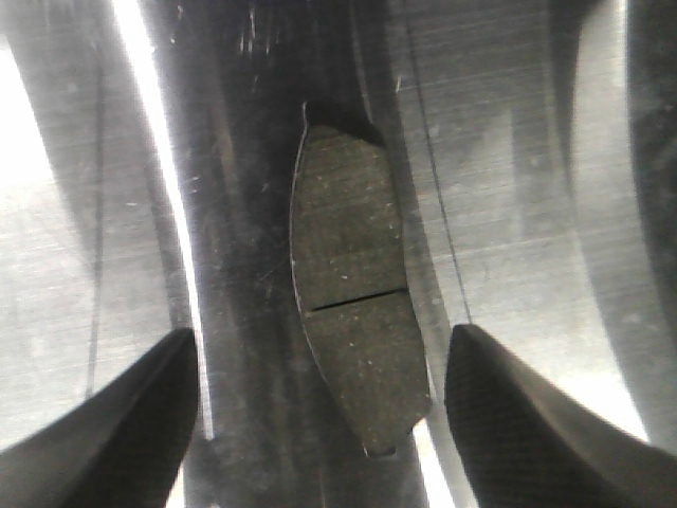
Query: Could you tell me how far to the left or right the thin groove seen at (409, 37) is from the fingers in centimetres? Use signs: + is right.
Result: 2.8
Query: wrist view, how much up or down to line the jaws with the thin groove seen at (409, 37) in centimetres? Use signs: + is down.
Result: -6.8
Query: In the approach direction, what's the distance between the fingertips and the thin groove seen at (409, 37) in centimetres?
Result: 7.7
